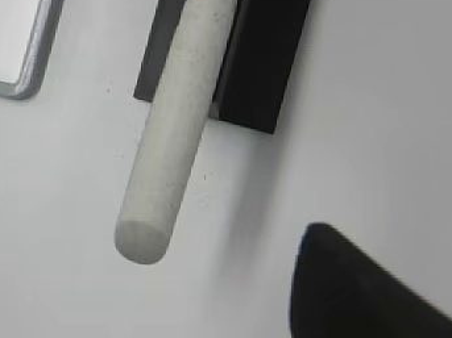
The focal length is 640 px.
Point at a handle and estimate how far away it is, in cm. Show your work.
Position in the image: (169, 144)
Opposite edges: (167, 63), (216, 78)
Span in the image = √((216 − 167)² + (78 − 63)²) = 51 px
Actual span ≈ 1.8 cm
Distance = focal length × actual span / span in the image = 640 × 1.8 / 51 = 22.6 cm
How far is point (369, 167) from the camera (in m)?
0.345
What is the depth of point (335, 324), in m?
0.100
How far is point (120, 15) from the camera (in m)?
0.361
